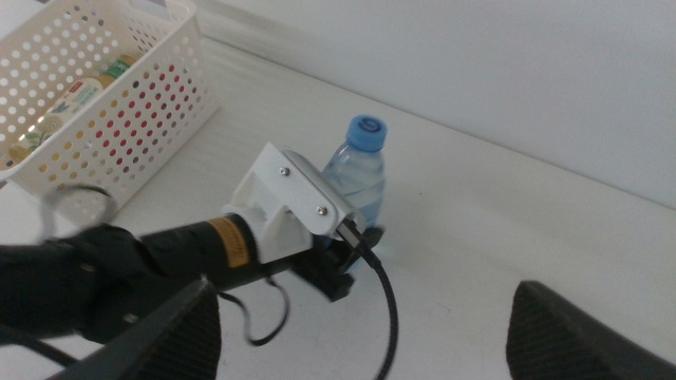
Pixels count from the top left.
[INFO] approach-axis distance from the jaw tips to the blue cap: 25.2 centimetres
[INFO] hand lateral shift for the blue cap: Right by 1.4 centimetres
